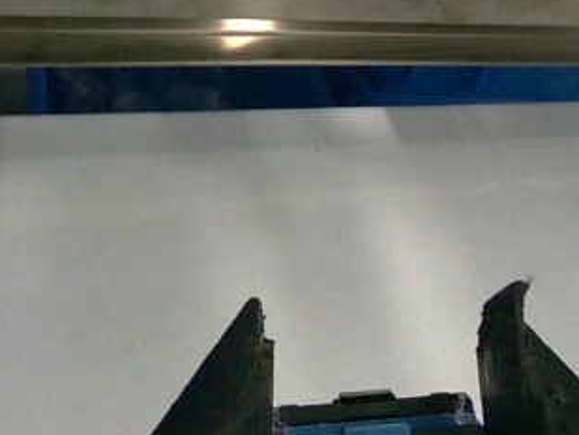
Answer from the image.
Distance of the white table at (261,214) from the lens? Answer in a sentence.
Answer:
The depth is 46.4 cm.
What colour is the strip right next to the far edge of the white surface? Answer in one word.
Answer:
Blue
Compare the depth of the spot at (319,366) and the spot at (563,188); which is closer to the camera? Answer in a sentence.
Answer:
The spot at (319,366) is in front.
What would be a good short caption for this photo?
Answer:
Open gripper over a blank white surface
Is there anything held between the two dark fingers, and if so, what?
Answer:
No, nothing is held
